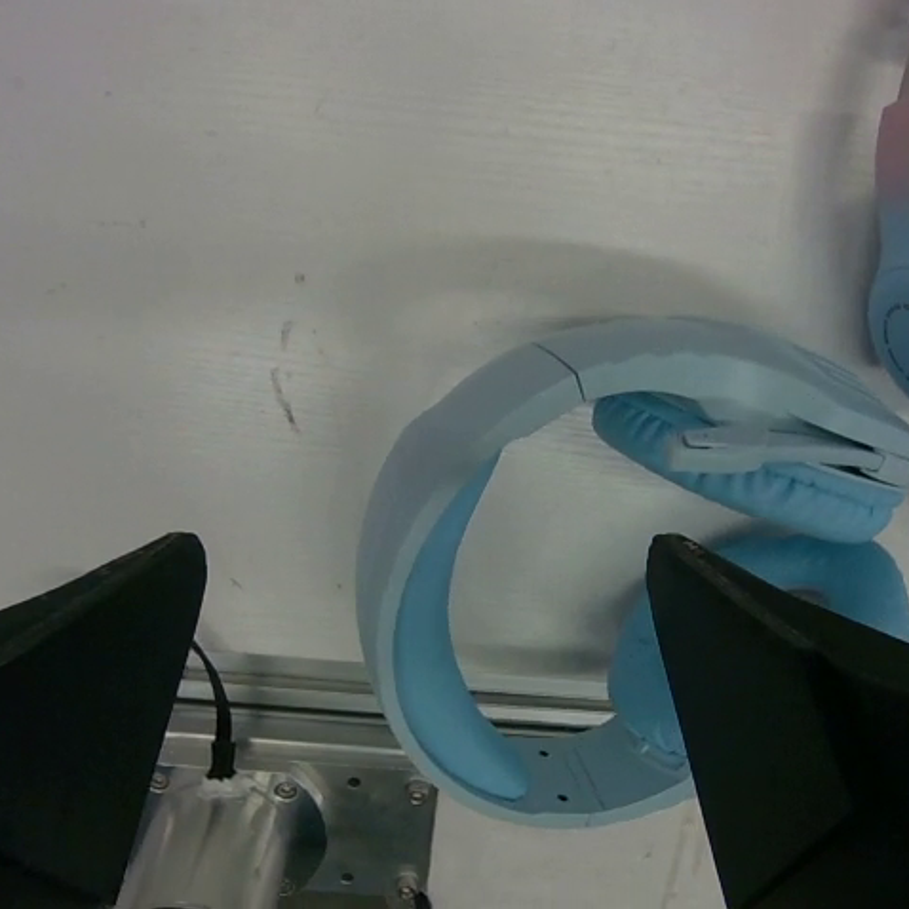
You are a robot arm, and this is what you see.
Judging by the photo, are the gripper fingertips left of the headphones at pixel 727,409 or right of it?
left
Should the gripper move right or left so that it ends up closer to the ear cup at pixel 795,495?
right
Does a forward translation of 0.1 m leave the gripper's fingertips short of the point level with the ear cup at pixel 795,495? Reply YES or NO.
NO
Does moving the gripper forward 0.04 m result in the fingertips stopping short of the headphones at pixel 727,409? Reply YES or NO.
YES
